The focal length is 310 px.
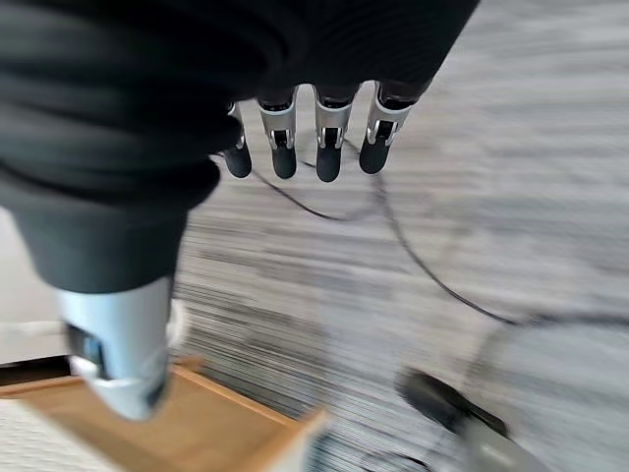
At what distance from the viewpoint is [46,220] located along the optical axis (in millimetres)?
52

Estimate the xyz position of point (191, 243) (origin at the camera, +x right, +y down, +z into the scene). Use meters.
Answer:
(-0.306, -0.021, 0.873)

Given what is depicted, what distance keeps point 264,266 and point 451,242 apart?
41.5 centimetres

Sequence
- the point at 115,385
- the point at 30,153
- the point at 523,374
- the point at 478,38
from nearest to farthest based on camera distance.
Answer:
the point at 30,153 < the point at 115,385 < the point at 523,374 < the point at 478,38

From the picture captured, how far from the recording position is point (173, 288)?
2.94 inches

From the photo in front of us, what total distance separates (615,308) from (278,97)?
64.1cm

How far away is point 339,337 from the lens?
0.652 m

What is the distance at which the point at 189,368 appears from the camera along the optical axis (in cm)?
79.7

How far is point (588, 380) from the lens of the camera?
18.94 inches

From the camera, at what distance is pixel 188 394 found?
59.8 cm

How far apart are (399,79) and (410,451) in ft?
2.139

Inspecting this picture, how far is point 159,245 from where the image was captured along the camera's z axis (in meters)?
0.063

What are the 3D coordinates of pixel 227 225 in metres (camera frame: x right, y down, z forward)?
(-0.193, -0.067, 0.829)

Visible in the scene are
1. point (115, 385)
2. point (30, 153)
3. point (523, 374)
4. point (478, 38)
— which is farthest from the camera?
point (478, 38)

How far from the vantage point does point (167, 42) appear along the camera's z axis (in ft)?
0.148

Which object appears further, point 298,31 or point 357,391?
point 357,391

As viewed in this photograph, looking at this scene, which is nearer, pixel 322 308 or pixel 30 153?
pixel 30 153

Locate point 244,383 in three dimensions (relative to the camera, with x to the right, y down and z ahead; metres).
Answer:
(-0.131, 0.314, 0.734)

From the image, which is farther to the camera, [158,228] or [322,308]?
[322,308]

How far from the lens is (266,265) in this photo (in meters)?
0.759

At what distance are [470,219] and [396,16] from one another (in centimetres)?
60.3

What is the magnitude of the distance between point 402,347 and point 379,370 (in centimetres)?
6.3

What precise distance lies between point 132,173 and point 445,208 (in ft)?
2.099
